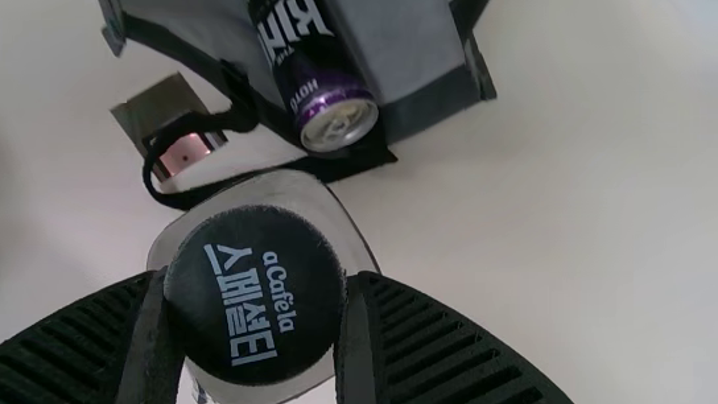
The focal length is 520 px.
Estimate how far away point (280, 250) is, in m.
0.10
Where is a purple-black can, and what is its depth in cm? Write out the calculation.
Position in the image: (331, 106)
Endpoints: (267, 56), (332, 27)
Size in the image = √((332 − 267)² + (56 − 27)²) = 71 px
Physical size ≈ 4.6 cm
Depth = focal length × physical size ÷ size in the image = 520 × 4.6 ÷ 71 = 33.7 cm
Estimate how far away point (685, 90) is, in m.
0.42
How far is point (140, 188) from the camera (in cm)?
37.2
